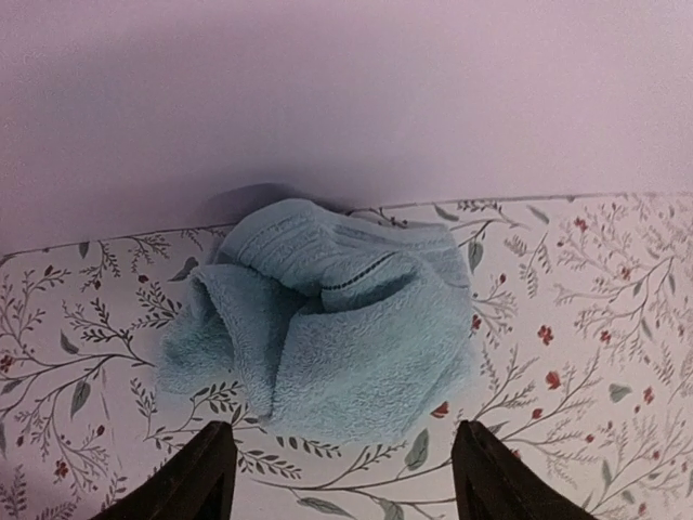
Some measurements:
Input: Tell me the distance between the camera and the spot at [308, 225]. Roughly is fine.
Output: 21 cm
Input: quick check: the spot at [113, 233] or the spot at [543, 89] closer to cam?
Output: The spot at [543, 89]
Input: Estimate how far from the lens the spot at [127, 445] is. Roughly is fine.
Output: 21 cm
